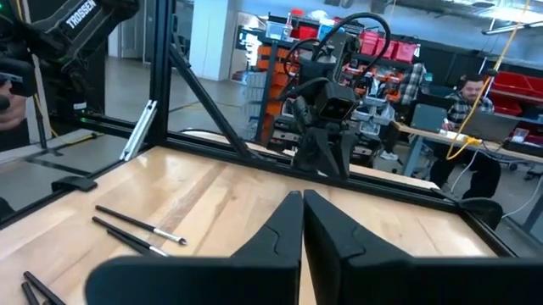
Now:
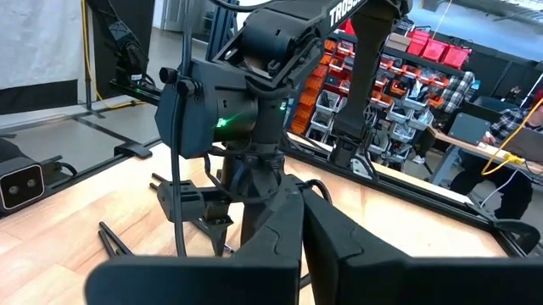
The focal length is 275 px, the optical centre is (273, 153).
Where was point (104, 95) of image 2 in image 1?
[57, 131]
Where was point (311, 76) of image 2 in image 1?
[275, 86]
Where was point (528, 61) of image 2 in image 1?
[470, 50]
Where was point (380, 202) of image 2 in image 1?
[349, 200]
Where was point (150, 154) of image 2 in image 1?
[95, 185]
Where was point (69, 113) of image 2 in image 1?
[22, 155]
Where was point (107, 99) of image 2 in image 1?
[63, 135]
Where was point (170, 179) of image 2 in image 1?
[116, 209]
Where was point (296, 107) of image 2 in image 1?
[263, 118]
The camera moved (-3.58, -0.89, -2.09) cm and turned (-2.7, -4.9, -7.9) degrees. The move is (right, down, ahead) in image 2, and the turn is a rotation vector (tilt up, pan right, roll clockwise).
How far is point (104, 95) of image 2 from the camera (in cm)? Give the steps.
Same point in image 1: (57, 131)
Lens distortion: small
With the camera's turn undone = (57, 131) rotated by (2.7, 4.9, 7.9) degrees = (97, 93)
Disparity in x = 97 - 104 = -7 px, too small to triangulate
Depth by eye: about 259.8 cm
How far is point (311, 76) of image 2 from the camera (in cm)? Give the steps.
Same point in image 1: (275, 86)
Lens distortion: small
With the camera's turn undone = (275, 86) rotated by (2.7, 4.9, 7.9) degrees = (309, 74)
Disparity in x = 309 - 311 = -2 px, too small to triangulate
Depth by eye: about 242.4 cm
